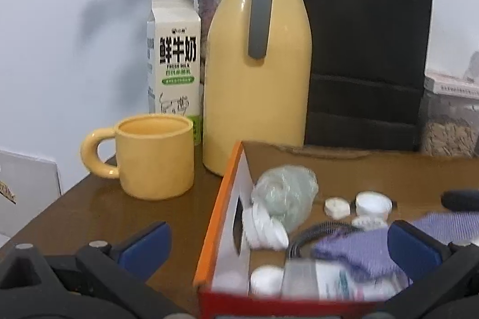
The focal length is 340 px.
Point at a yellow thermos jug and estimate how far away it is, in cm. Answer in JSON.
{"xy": [260, 40], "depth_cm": 35.3}
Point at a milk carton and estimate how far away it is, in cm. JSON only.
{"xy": [174, 23], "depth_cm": 46.2}
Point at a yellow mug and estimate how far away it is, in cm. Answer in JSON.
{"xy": [154, 146], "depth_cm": 34.4}
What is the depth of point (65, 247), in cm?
25.9
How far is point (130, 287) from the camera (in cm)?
6.9
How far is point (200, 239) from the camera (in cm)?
30.5
